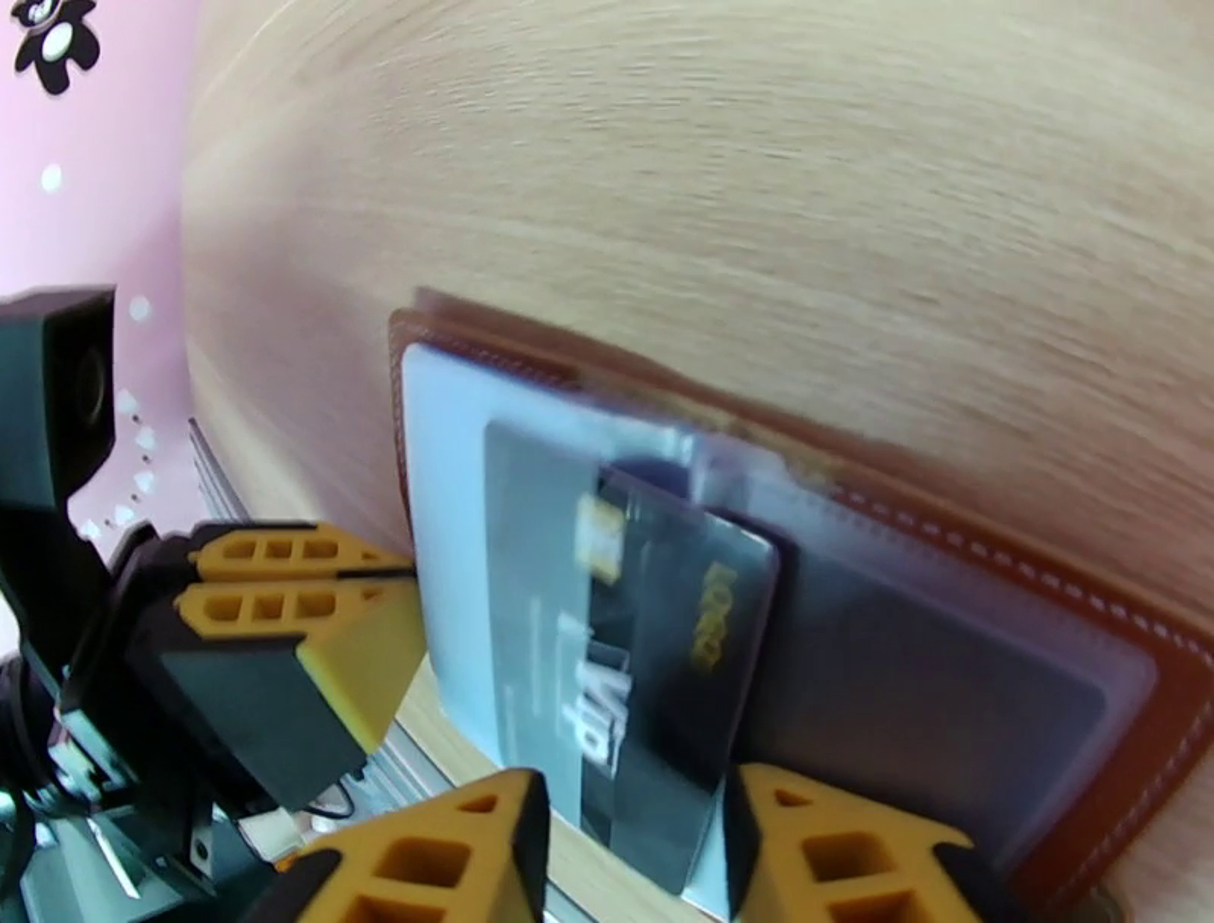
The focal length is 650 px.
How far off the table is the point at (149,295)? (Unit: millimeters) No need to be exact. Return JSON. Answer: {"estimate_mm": 27}
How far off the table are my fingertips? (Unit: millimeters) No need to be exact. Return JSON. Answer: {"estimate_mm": 18}
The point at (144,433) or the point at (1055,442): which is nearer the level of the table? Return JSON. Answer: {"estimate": "point at (1055,442)"}
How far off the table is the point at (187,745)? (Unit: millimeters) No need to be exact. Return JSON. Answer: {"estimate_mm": 81}
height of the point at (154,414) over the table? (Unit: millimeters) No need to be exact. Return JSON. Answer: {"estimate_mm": 37}
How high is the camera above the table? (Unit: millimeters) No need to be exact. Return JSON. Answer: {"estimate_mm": 68}
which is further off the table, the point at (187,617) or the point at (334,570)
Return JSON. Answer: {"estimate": "point at (187,617)"}
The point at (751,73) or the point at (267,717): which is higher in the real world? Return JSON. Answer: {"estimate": "point at (267,717)"}
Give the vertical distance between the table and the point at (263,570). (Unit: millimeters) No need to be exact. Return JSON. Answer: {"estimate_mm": 42}
